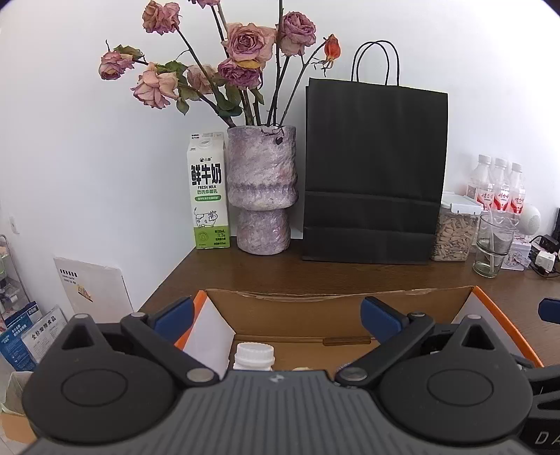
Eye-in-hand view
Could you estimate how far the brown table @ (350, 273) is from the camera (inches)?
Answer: 17 in.
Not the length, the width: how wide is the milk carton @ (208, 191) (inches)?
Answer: 3 in.
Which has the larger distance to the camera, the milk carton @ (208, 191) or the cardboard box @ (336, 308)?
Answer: The milk carton.
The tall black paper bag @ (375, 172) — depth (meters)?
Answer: 0.42 m.
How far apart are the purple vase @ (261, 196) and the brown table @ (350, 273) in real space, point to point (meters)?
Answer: 0.20 m.
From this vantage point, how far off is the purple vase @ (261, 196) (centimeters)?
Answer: 45 cm.
